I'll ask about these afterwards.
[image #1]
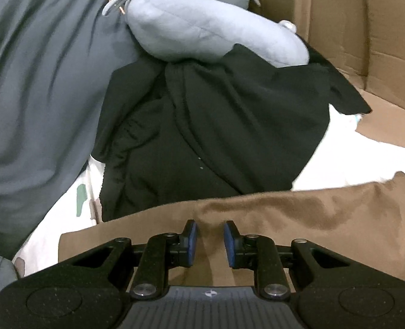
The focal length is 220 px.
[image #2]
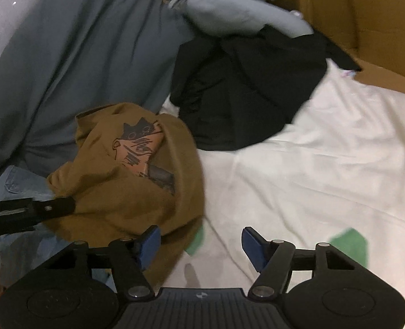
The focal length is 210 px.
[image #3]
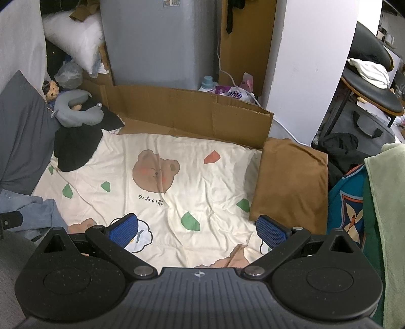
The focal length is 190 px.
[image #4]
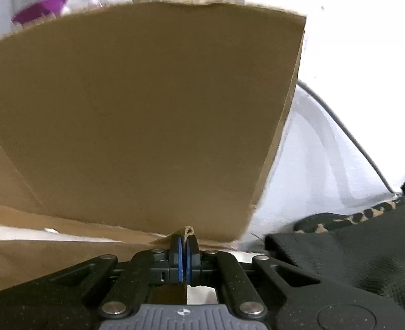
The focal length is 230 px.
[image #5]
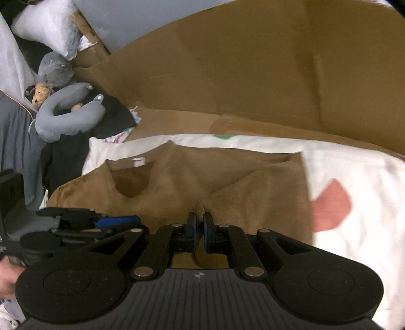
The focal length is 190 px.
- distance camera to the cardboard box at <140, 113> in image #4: 4 inches
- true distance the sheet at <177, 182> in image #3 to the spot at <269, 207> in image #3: 14 inches
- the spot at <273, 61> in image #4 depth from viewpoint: 3 inches
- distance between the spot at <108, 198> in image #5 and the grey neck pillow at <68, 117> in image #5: 13 inches
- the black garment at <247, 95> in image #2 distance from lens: 11 inches
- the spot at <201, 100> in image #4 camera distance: 4 inches
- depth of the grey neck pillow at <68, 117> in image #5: 18 inches
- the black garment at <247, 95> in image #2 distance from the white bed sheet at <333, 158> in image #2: 6 inches
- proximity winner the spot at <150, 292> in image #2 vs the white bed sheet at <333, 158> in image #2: the spot at <150, 292> in image #2
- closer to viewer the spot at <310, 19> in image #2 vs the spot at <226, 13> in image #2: the spot at <226, 13> in image #2
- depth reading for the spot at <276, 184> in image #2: 10 inches
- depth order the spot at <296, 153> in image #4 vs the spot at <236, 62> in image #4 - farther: the spot at <296, 153> in image #4
